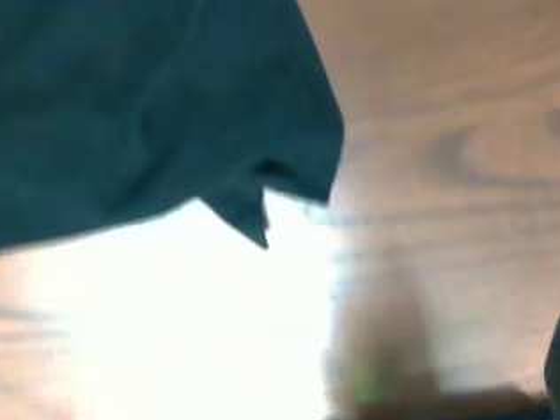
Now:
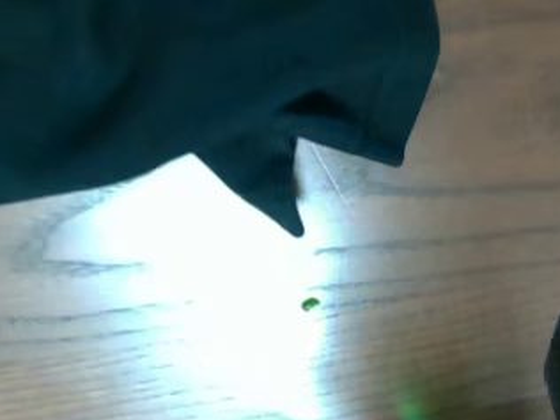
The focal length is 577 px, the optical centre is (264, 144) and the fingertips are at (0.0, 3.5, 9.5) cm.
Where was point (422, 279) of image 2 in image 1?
[351, 281]
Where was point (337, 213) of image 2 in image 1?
[291, 237]
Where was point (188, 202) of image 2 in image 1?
[194, 233]
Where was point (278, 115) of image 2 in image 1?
[250, 177]
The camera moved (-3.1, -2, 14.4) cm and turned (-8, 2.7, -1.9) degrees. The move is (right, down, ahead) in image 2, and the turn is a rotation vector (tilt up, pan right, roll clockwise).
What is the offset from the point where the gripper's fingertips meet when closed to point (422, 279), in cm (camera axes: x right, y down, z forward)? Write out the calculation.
Same point in image 1: (351, 281)
Lens distortion: small
With the camera's turn undone = (351, 281) rotated by (8, -2.7, 1.9) degrees = (319, 200)
Shift in x = 319 - 422 = -103 px
Pixels from centre = 319 - 264 = 55 px
Depth = (focal length × move right - pixels from centre × move ahead) / shift = (577 × (-3.1) - 55 × 14.4) / (-103) = (-1788.7 - 792) / (-103) = -2580.7 / (-103) = 25.1 cm
Right of the camera = (x - centre x) × depth / focal length = (422 - 264) × 25.1 / 577 = 6.9 cm
Down from the camera = (y - centre y) × depth / focal length = (279 - 144) × 25.1 / 577 = 5.9 cm
Offset = (right, down, depth) - fingertips = (6.9, 5.9, 25.1) - (0.0, 3.5, 9.5) = (6.9, 2.4, 15.6) cm
Would the fingertips close on that exact spot? no
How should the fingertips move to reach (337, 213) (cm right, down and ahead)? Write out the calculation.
Same point in image 1: (291, 237)
Lens distortion: small
With the camera's turn undone = (291, 237) rotated by (8, -2.7, 1.9) degrees = (262, 156)
Shift in x = 262 - 337 = -75 px
Pixels from centre = 262 - 264 = -2 px
Depth = (focal length × move right - pixels from centre × move ahead) / shift = (577 × (-3.1) - (-2) × 14.4) / (-75) = (-1788.7 - (-28.8)) / (-75) = -1759.9 / (-75) = 23.5 cm
Right of the camera = (x - centre x) × depth / focal length = (337 - 264) × 23.5 / 577 = 3.0 cm
Down from the camera = (y - centre y) × depth / focal length = (213 - 144) × 23.5 / 577 = 2.8 cm
Offset = (right, down, depth) - fingertips = (3.0, 2.8, 23.5) - (0.0, 3.5, 9.5) = (3.0, -0.7, 14.0) cm
Would the fingertips close on that exact spot? no
